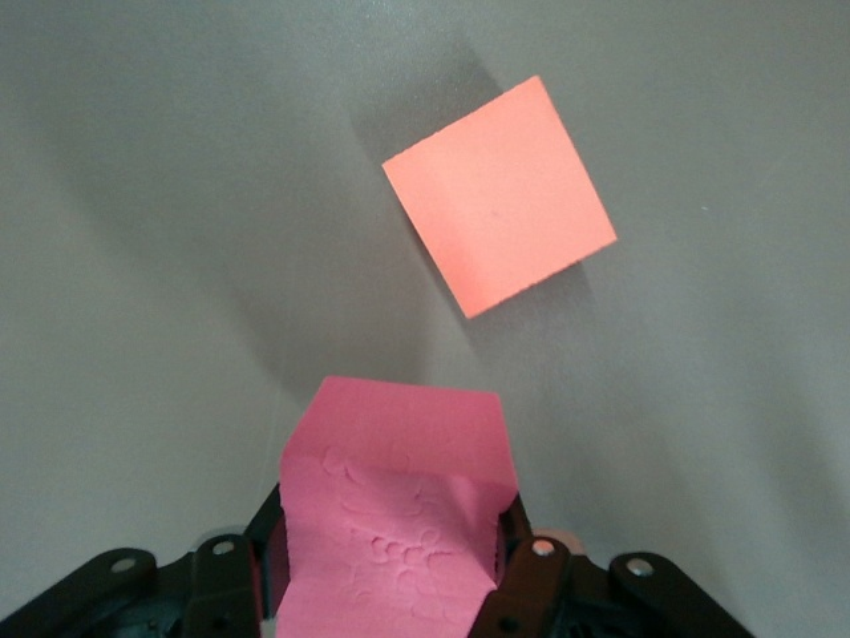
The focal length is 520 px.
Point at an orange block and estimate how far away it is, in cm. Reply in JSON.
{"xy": [497, 193], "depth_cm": 17.4}
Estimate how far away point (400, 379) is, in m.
0.25
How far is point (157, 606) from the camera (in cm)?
10.3
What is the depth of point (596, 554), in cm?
27.7
